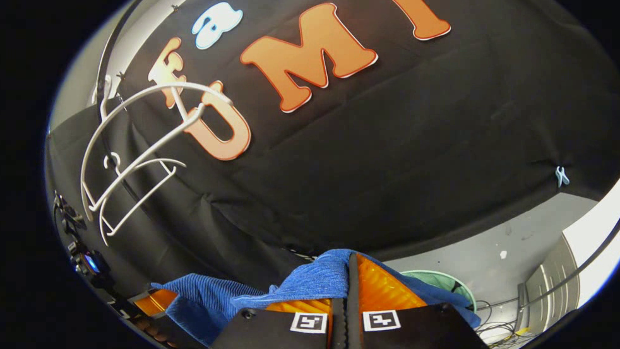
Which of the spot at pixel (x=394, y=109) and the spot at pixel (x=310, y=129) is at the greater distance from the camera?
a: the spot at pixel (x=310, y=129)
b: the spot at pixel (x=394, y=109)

a: the spot at pixel (x=310, y=129)

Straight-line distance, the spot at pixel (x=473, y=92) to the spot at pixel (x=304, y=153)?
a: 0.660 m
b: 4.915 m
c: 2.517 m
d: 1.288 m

a: 0.660 m

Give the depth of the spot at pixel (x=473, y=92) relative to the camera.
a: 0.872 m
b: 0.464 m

b: 0.464 m

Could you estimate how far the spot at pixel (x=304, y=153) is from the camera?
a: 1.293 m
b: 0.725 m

b: 0.725 m

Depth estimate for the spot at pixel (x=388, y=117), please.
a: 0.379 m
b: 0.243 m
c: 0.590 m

c: 0.590 m

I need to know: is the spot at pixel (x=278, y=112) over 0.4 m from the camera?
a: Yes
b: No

a: Yes

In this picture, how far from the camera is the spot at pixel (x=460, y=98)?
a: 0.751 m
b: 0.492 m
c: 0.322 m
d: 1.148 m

b: 0.492 m

